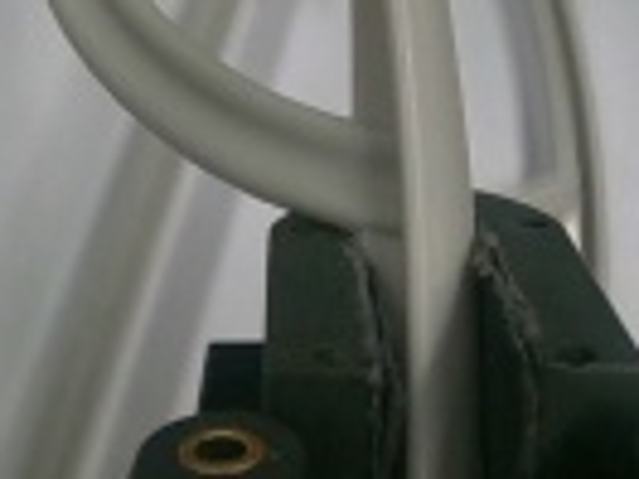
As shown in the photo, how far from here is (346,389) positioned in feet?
0.24

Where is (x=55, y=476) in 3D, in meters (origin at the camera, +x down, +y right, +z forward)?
(0.048, -0.053, 0.212)

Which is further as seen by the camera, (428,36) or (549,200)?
(549,200)

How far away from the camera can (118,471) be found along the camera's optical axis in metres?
0.21

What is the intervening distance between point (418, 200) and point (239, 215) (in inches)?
6.13

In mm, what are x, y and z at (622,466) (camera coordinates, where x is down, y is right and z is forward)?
(15, 20, 68)

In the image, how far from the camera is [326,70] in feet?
0.85

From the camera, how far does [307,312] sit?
0.08m

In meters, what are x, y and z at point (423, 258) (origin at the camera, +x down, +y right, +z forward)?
(0.002, 0.008, 0.085)

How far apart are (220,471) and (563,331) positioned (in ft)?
0.09

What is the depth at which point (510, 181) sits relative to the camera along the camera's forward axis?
0.25m

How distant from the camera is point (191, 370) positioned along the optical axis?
223 mm

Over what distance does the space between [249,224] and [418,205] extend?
6.10 inches

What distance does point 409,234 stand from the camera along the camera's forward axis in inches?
3.39

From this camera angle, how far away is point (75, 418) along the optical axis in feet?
0.71

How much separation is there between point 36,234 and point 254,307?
52mm

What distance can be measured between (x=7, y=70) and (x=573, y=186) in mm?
139

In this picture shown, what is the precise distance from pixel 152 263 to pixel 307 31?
0.07 meters

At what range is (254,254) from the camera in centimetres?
23.6

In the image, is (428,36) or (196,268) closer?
(428,36)
